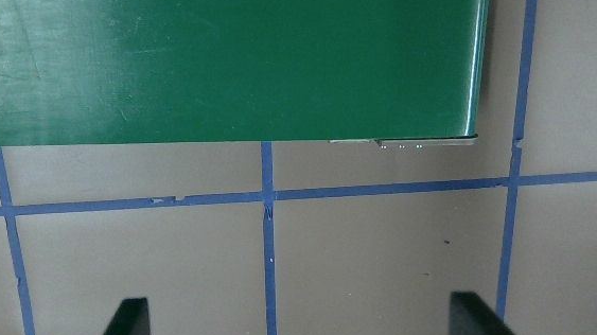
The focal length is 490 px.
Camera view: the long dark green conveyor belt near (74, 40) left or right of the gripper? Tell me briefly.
Looks like left.
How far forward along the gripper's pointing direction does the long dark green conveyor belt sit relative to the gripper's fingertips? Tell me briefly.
About 21.1 cm, forward only.
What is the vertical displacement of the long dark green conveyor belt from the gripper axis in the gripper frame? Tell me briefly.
About 9.9 cm up.
